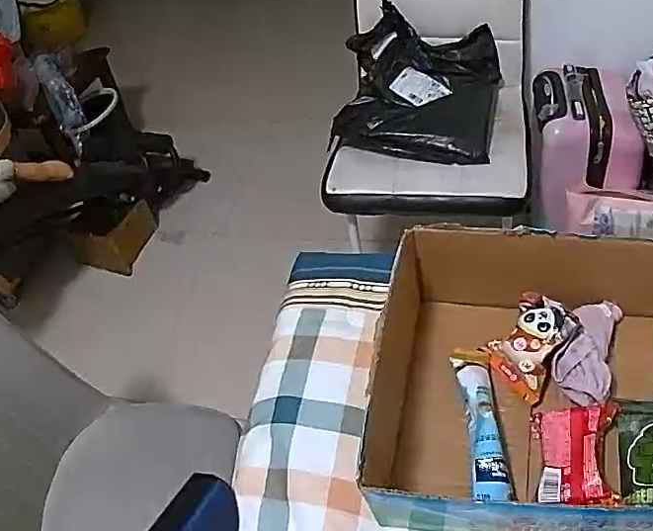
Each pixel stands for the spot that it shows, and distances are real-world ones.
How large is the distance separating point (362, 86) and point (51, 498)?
3.591 feet

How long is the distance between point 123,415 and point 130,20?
312.0 cm

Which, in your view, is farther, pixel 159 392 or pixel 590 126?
pixel 159 392

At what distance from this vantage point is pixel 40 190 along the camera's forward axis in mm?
1636

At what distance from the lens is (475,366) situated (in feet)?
1.80

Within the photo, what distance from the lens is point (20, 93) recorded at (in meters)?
1.90

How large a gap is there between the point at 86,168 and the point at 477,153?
1213mm

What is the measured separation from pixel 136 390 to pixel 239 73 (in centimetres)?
158.5

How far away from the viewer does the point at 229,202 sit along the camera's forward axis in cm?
203.2

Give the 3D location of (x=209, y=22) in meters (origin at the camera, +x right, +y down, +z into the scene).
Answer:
(-0.696, -1.320, 3.124)

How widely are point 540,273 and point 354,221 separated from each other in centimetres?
85.2

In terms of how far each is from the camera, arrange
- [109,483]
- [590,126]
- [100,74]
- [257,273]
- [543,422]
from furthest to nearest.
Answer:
[100,74]
[257,273]
[590,126]
[109,483]
[543,422]

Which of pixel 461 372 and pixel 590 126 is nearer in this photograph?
pixel 461 372

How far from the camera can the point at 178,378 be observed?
1594 millimetres

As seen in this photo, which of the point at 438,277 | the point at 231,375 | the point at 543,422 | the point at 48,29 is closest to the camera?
the point at 543,422

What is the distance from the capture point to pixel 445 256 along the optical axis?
1.905 ft

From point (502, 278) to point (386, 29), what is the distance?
931 mm

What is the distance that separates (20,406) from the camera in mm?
900

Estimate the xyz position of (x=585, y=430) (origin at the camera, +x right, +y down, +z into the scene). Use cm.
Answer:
(21.8, 14.3, 47.0)

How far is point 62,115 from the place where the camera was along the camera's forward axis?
196.8cm

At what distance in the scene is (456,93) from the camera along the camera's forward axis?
52.07 inches

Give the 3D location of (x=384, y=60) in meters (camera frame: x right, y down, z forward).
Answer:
(0.119, -0.475, 1.352)

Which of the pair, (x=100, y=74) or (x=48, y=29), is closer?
(x=100, y=74)
